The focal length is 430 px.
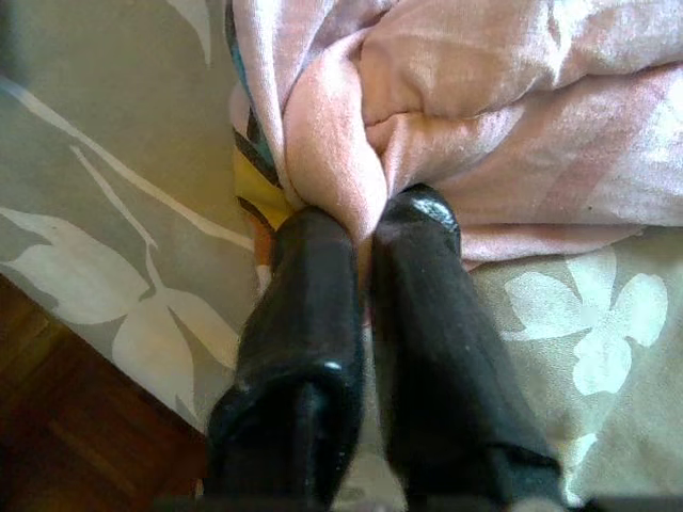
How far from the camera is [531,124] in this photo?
8.5 cm

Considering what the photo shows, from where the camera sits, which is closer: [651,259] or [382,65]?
[382,65]

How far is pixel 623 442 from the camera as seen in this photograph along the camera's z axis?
10.6cm

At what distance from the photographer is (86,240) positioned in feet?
0.35

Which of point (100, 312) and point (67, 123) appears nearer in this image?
point (67, 123)

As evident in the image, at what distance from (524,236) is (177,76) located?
0.08 metres

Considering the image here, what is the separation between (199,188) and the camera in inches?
3.62

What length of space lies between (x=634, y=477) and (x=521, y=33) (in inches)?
4.26

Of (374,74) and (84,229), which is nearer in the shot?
(374,74)

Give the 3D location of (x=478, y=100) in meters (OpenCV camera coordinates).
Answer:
(0.026, -0.028, 0.079)

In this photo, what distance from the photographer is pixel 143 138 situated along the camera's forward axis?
3.65 inches

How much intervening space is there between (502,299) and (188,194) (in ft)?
0.25

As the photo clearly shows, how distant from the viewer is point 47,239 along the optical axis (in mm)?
110

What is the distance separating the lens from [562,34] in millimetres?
74

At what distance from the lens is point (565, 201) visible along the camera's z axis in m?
0.10

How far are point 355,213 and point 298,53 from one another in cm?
3.2

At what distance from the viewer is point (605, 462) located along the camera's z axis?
0.11 metres

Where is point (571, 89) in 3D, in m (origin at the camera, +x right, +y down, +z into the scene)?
(0.045, -0.031, 0.083)

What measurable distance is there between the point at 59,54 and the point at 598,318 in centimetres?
13.9

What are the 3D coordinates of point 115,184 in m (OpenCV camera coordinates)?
(-0.051, -0.015, 0.098)
